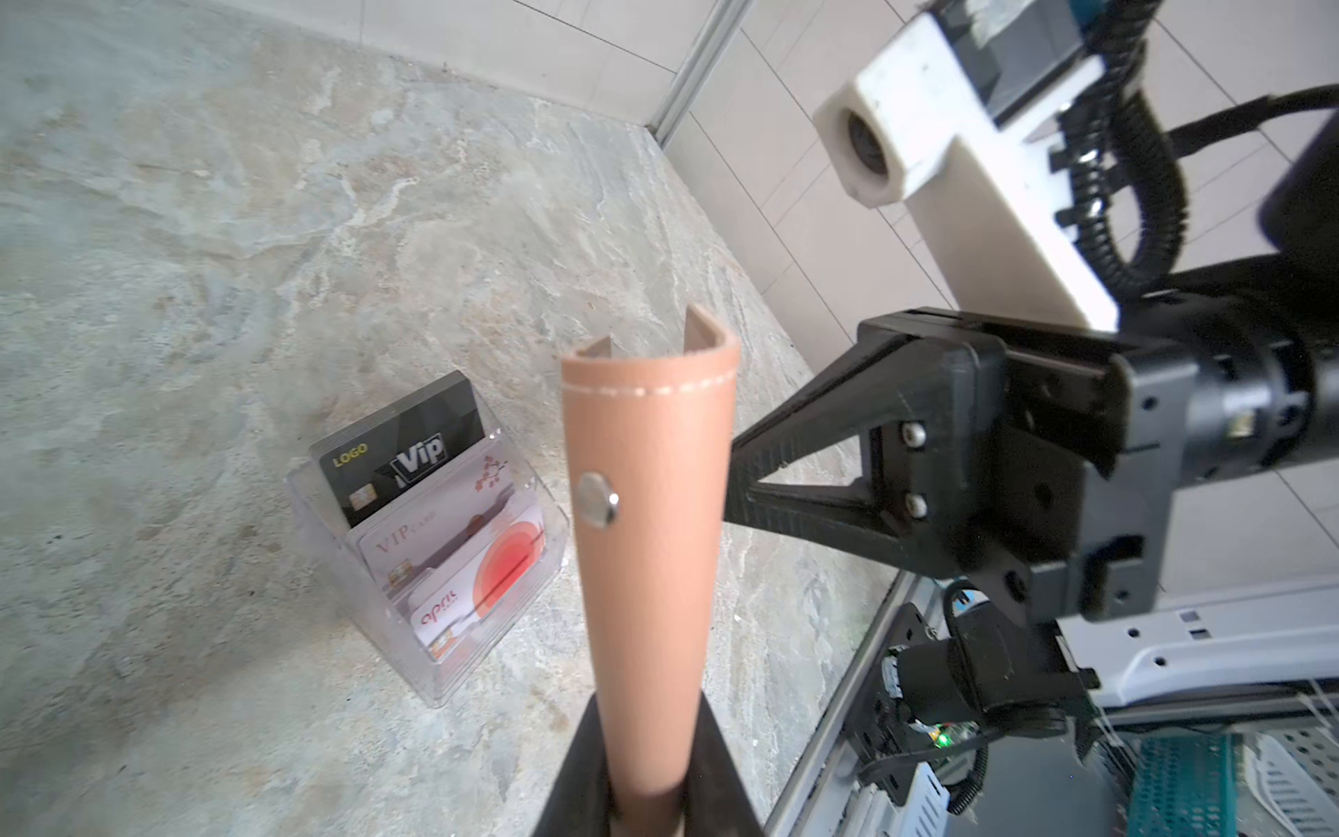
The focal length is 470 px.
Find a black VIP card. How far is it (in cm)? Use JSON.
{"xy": [406, 440], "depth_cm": 23.1}
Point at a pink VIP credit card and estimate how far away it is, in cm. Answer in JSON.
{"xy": [439, 513], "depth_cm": 23.9}
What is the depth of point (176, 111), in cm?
30.3
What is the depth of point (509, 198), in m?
0.46
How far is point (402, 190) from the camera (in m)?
0.38
